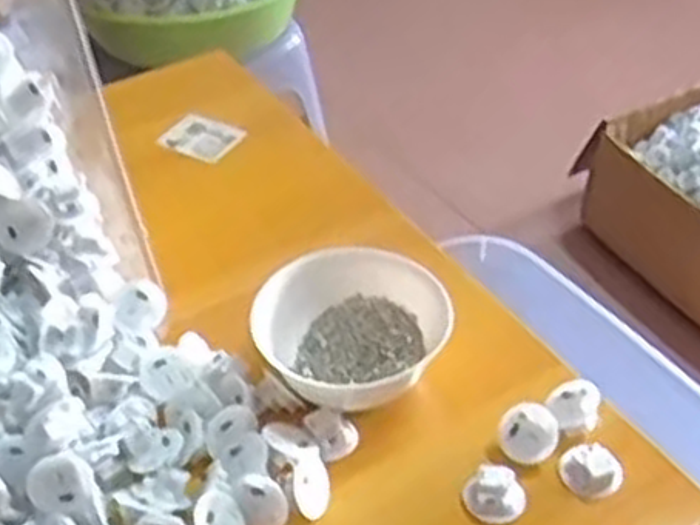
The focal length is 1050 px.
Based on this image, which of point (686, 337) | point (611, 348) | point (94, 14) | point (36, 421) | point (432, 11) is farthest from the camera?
point (432, 11)

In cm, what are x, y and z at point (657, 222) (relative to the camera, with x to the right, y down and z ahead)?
(38.1, -5.0, 130.5)

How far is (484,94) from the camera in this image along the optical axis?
6.509 ft

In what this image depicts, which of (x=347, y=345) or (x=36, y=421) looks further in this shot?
(x=347, y=345)

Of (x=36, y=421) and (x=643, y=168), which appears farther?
(x=643, y=168)

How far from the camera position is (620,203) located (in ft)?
4.45

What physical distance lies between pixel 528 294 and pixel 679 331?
1.054 ft

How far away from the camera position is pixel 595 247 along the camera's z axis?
140.7cm

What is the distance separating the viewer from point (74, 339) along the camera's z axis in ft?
1.93

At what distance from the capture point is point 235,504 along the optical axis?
1.837ft

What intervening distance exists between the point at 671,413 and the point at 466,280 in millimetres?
396

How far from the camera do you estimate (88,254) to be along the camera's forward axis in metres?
0.62

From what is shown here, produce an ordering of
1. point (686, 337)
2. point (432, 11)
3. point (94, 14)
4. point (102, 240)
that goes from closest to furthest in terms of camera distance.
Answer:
point (102, 240) → point (94, 14) → point (686, 337) → point (432, 11)

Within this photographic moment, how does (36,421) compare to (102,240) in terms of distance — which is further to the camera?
(102,240)

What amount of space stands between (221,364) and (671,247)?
81.7 cm

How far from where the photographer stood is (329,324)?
659mm

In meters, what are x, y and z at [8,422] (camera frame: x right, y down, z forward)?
(-0.183, 0.086, 0.567)

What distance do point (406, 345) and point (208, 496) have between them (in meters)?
0.15

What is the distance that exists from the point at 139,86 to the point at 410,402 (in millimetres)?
421

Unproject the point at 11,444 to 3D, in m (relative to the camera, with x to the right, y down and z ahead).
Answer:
(-0.180, 0.096, 0.562)

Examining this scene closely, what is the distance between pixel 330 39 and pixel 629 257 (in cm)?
86.0

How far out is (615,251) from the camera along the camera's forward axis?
1.38 meters

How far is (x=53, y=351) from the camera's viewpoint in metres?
0.58
